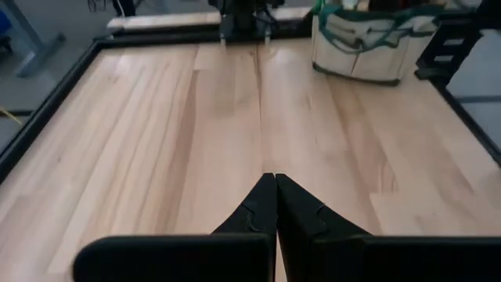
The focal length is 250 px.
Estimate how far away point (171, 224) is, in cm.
32.0
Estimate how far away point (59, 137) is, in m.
0.433
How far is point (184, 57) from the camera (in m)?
0.586
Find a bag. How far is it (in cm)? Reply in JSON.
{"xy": [369, 43], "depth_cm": 41.3}
